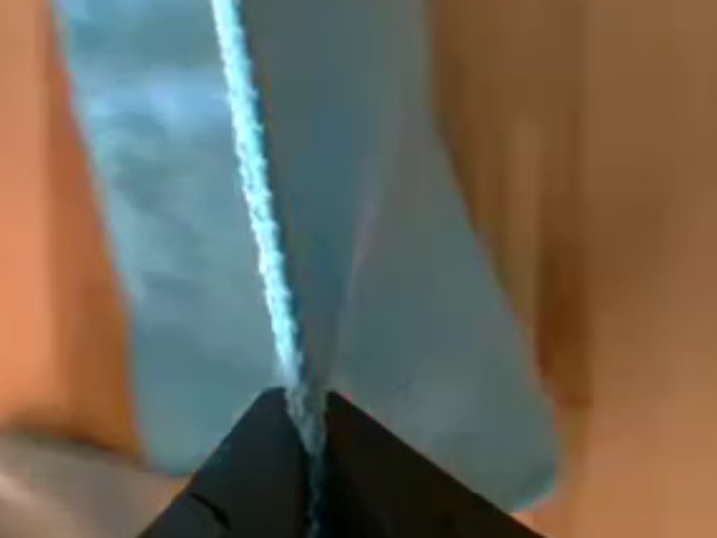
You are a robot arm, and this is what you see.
Out of the spot at pixel (227, 310) and the spot at pixel (710, 179), the one further from the camera is the spot at pixel (227, 310).
Out of the spot at pixel (454, 534) and the spot at pixel (635, 71), the one further from the camera is the spot at pixel (635, 71).
From the look of it, the spot at pixel (464, 13) is 25 centimetres from the camera.
